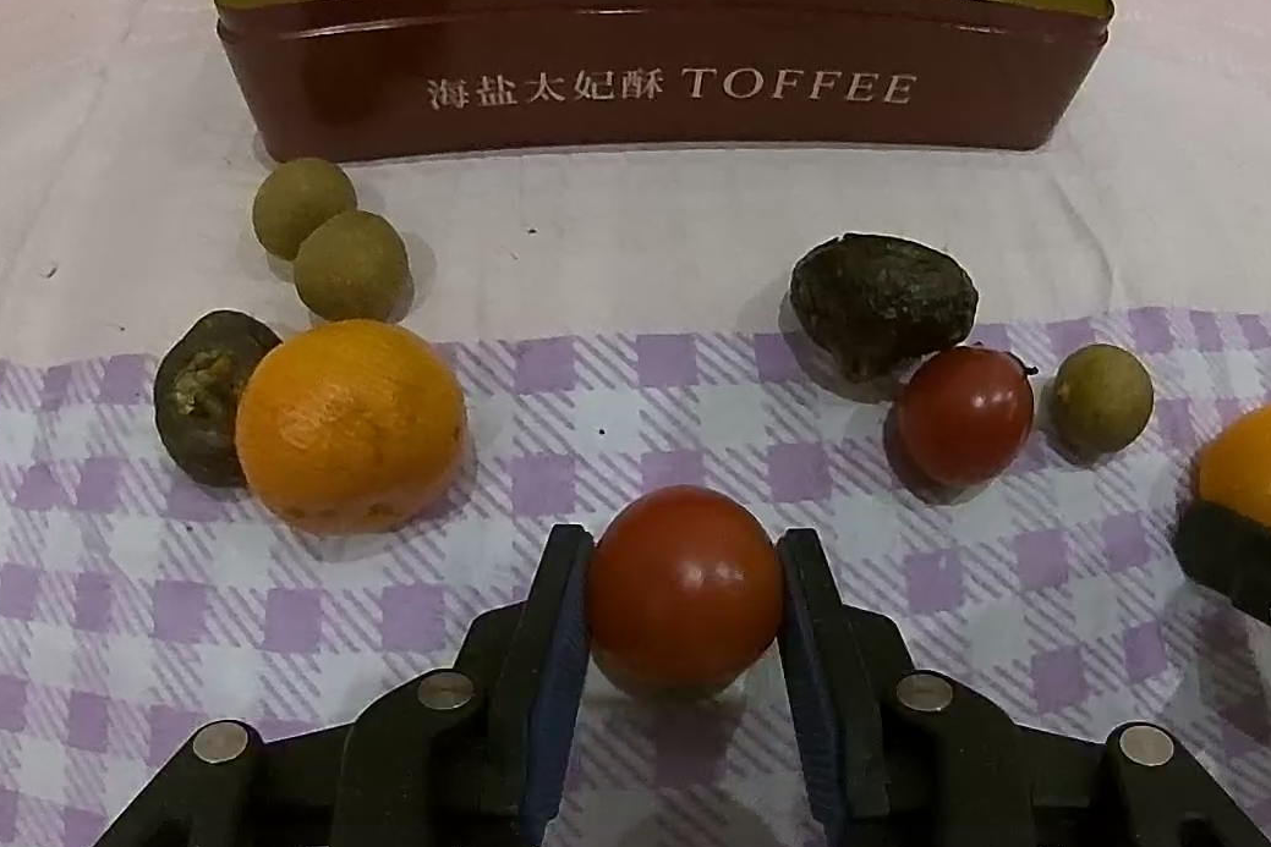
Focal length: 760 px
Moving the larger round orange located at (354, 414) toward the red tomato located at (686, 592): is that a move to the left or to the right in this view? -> Right
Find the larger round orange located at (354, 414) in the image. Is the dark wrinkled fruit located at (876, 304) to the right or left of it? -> Right
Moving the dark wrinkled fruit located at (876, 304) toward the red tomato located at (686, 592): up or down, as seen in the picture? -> Down
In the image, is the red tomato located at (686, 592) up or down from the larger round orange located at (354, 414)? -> Down
